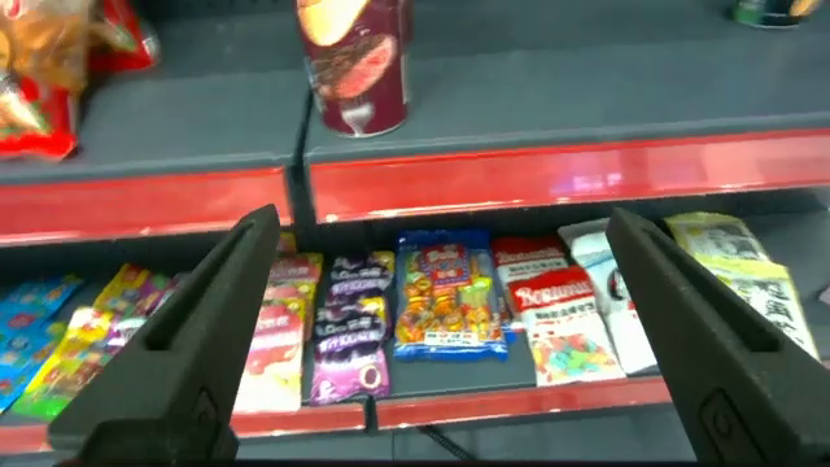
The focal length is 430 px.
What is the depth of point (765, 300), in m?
0.63
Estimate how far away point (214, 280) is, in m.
0.10
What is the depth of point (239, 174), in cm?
28.2
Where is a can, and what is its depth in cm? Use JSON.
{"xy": [353, 27], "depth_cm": 24.4}
